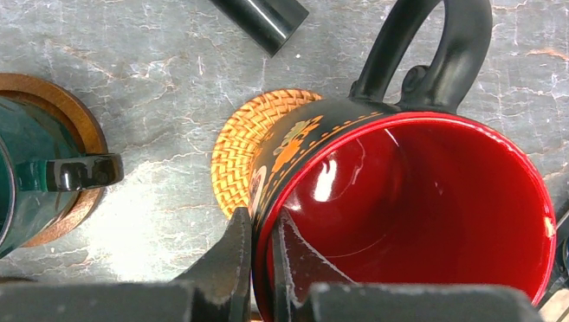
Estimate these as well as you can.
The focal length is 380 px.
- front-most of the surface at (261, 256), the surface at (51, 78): The surface at (261, 256).
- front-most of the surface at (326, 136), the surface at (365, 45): The surface at (326, 136).
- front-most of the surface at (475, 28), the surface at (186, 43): The surface at (475, 28).
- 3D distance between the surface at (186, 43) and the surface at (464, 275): 20.5 centimeters.
